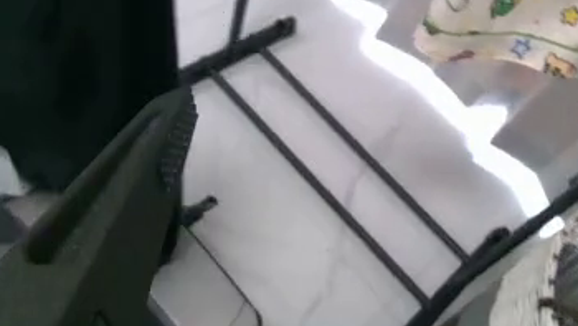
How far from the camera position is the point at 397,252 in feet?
3.674

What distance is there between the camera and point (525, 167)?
1.249 meters

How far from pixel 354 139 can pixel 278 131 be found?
17.3 centimetres

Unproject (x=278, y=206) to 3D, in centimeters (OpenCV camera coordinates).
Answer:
(-1.8, 8.6, 112.6)

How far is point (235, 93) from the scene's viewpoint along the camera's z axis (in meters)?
1.220

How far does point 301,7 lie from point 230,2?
181mm

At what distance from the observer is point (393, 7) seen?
1.366 metres

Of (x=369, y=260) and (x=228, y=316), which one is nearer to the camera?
(x=228, y=316)

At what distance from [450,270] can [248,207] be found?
0.441 meters

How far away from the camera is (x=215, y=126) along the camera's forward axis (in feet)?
3.893

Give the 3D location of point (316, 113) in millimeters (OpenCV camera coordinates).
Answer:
(66, -116, 1237)

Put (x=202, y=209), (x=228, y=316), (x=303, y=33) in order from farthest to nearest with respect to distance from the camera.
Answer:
(x=303, y=33) → (x=202, y=209) → (x=228, y=316)

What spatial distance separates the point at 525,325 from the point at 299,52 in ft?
2.797

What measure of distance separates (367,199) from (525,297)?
20.45 inches

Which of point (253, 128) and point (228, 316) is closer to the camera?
point (228, 316)

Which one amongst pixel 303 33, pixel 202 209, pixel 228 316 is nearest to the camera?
pixel 228 316

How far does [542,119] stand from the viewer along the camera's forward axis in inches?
46.12

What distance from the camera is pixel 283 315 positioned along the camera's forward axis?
40.75 inches

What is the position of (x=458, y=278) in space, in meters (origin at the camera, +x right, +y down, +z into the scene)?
(0.338, 0.229, 1.055)

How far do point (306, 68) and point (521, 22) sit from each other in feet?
2.438

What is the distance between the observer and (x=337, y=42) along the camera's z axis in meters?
1.335

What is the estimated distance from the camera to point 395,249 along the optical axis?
3.684 ft

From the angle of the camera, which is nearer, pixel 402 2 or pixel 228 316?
pixel 228 316
